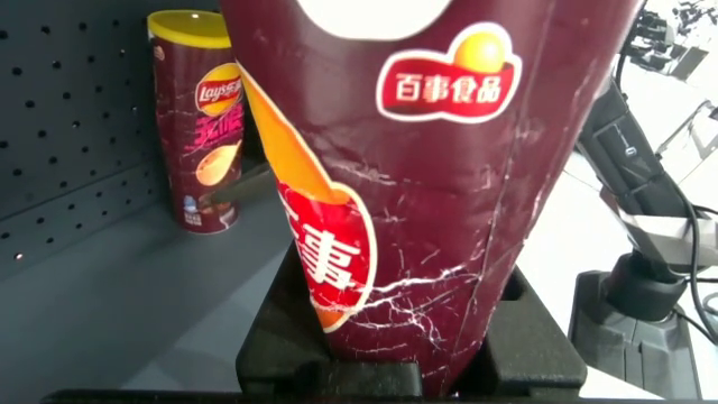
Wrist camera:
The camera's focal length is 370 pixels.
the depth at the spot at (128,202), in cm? 37.8 cm
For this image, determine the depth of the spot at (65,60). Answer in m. 0.272 m
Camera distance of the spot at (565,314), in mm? 441 mm
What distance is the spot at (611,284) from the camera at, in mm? 452 mm
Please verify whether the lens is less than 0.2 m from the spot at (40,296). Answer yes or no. no
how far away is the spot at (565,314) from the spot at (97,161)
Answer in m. 0.521 m
